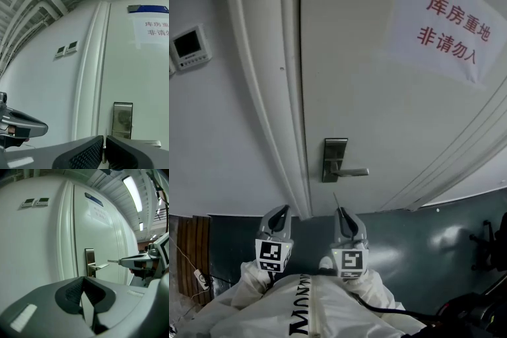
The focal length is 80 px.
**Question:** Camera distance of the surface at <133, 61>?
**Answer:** It's roughly 28.2 cm from the lens.

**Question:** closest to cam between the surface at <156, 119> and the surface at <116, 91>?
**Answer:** The surface at <156, 119> sits closer.

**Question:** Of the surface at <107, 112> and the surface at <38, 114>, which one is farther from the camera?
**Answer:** It's the surface at <38, 114>.

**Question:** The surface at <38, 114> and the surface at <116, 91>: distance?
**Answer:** Around 53.3 cm.

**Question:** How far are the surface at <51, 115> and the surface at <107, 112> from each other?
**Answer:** Around 32.9 cm.

